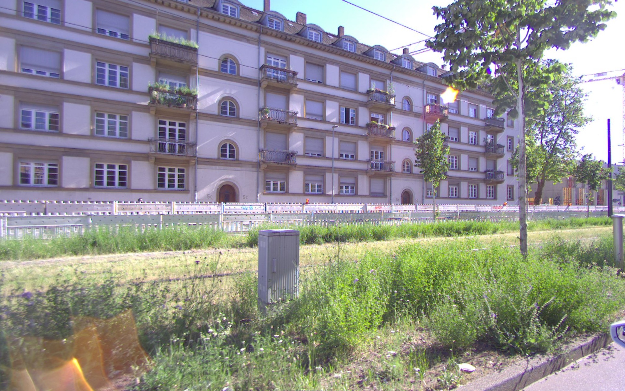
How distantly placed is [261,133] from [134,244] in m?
17.0

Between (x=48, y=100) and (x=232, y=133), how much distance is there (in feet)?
36.4

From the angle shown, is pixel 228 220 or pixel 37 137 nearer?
pixel 228 220

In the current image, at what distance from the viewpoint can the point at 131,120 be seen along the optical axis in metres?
21.3

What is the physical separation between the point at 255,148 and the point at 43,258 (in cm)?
1827

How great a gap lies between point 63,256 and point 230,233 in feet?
18.8

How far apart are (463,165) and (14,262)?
3997 centimetres

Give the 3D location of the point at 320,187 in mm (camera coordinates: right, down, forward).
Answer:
(502, -852, 28787)

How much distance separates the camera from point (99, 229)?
33.7 ft

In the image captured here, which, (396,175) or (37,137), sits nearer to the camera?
(37,137)

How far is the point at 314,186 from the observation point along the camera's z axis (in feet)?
93.5

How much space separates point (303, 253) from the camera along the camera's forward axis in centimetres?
916

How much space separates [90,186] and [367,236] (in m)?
17.7

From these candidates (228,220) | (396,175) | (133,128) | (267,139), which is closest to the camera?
(228,220)

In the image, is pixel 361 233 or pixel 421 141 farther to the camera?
pixel 421 141

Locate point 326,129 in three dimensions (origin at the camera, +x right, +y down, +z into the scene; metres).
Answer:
(0.99, -5.86, 28.77)

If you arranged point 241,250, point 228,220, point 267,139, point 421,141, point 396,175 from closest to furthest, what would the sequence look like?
point 241,250, point 228,220, point 421,141, point 267,139, point 396,175

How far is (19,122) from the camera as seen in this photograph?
1877 cm

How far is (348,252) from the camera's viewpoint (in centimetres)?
918

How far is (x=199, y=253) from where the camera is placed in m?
9.22

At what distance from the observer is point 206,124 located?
77.7 feet

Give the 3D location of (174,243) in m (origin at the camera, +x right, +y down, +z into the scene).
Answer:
(-4.79, 1.52, 10.97)

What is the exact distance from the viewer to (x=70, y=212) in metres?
10.7
